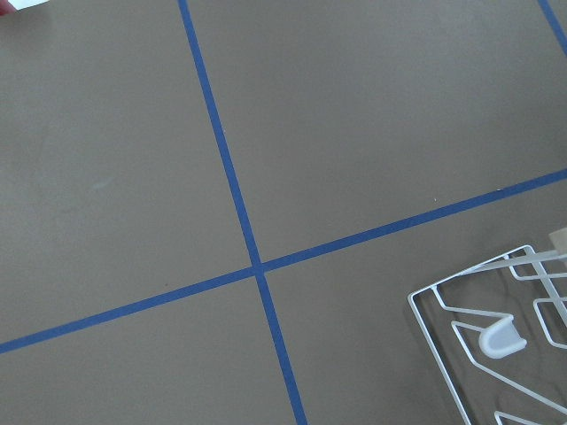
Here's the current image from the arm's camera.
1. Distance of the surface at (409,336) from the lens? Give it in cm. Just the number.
41.1
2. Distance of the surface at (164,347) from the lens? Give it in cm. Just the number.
42.5
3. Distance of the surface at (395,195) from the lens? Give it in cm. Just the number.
44.1
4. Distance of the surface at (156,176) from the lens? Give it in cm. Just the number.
46.4
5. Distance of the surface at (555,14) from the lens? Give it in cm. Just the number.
47.2
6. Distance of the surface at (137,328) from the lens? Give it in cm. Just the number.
43.1
